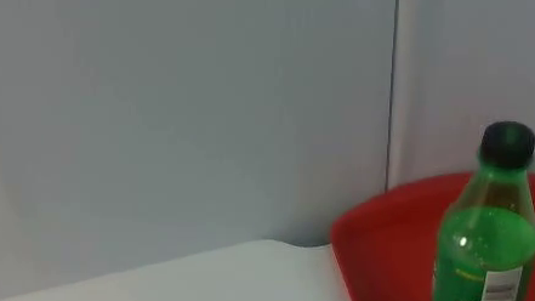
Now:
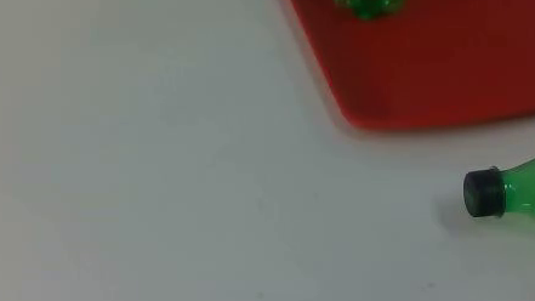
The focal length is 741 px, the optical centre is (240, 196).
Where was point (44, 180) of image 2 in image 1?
out of view
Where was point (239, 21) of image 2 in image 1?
out of view
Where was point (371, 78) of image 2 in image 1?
out of view
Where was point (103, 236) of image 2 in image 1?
out of view
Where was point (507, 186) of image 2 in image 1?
out of view
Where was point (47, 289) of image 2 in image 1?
out of view
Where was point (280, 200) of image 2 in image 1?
out of view
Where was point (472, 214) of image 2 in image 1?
out of view
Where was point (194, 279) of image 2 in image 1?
out of view
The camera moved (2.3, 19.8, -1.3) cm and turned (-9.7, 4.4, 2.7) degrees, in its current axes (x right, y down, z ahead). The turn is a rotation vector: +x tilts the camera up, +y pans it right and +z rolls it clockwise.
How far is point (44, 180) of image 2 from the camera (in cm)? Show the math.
Same point in image 1: out of view, so can't triangulate
Depth by eye ≈ 53.1 cm
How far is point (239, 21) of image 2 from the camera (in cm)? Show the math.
Same point in image 1: out of view, so can't triangulate
Depth by eye ≈ 63.5 cm
